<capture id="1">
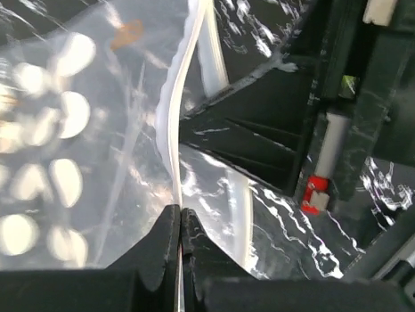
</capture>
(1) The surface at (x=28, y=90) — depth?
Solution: 32.7 cm
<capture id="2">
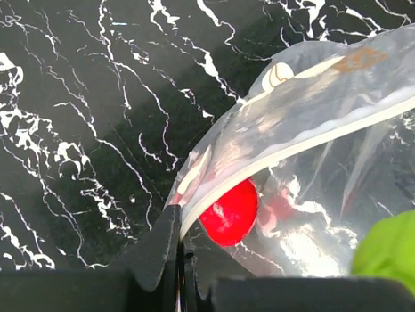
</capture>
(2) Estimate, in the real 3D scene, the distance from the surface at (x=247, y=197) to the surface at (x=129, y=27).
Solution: 24.1 cm
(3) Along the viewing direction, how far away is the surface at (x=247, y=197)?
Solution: 30.6 cm
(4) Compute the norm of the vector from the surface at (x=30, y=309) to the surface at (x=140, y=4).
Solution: 41.9 cm
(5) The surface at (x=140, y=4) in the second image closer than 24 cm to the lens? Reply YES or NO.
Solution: NO
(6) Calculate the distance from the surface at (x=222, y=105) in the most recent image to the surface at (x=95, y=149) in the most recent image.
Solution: 15.1 cm
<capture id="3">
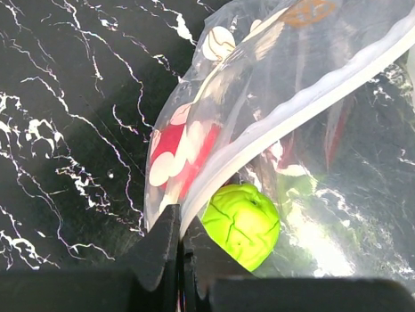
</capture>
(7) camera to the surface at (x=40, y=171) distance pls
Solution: 36.7 cm
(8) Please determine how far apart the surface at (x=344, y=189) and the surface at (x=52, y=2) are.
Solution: 36.4 cm
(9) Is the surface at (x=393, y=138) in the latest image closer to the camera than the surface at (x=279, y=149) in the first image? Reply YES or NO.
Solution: NO
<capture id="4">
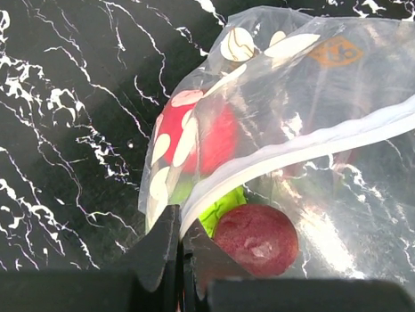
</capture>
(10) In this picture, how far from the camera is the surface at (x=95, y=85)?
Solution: 37.6 cm
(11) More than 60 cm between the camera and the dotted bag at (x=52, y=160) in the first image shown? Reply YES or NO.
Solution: NO
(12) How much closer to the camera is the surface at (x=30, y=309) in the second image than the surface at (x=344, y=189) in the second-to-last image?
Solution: 31.6 cm
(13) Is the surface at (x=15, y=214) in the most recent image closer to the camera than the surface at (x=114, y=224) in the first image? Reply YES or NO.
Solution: NO
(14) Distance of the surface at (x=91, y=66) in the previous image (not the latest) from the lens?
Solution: 36.8 cm
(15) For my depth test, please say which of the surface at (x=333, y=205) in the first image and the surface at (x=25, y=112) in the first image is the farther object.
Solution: The surface at (x=25, y=112) in the first image
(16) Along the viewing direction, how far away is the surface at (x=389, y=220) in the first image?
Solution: 39.3 cm
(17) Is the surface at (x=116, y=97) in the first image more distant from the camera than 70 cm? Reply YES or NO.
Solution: NO
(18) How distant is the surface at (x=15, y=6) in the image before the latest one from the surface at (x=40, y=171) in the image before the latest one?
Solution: 18.6 cm
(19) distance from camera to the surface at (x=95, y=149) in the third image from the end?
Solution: 38.9 cm
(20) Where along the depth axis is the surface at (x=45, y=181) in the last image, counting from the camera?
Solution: 37.8 cm
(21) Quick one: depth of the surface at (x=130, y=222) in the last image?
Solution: 36.9 cm
